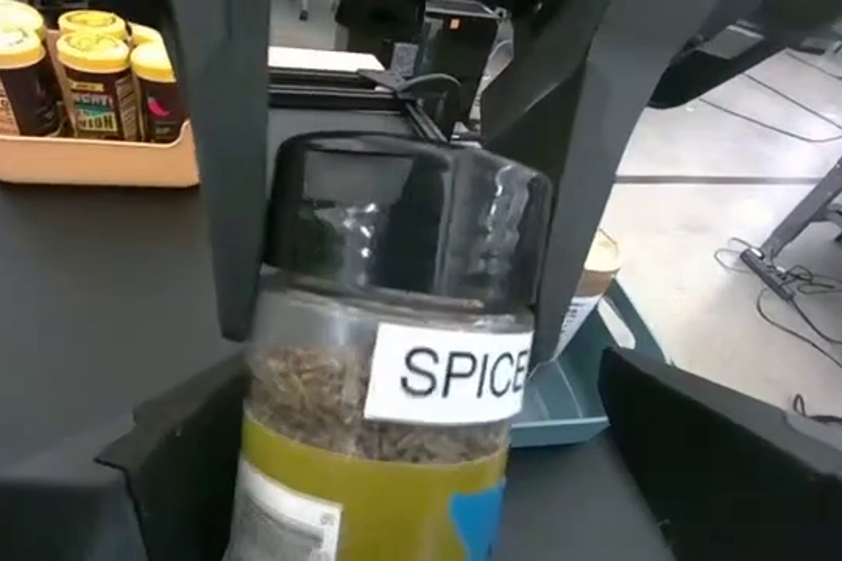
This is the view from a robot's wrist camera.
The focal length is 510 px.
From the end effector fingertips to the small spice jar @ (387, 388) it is 47 millimetres.
